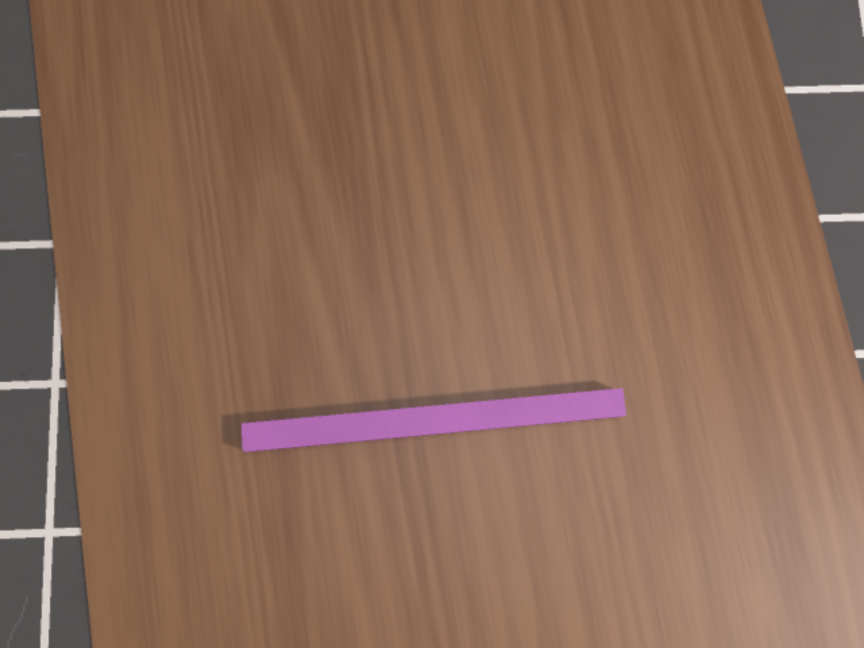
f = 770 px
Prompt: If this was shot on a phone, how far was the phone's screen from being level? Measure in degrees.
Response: 10 degrees

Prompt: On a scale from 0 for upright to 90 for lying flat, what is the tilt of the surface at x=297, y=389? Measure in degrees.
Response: 90 degrees

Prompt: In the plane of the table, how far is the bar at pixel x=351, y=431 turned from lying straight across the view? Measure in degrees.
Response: 5 degrees

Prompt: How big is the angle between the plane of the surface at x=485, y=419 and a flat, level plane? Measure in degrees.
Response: 0 degrees

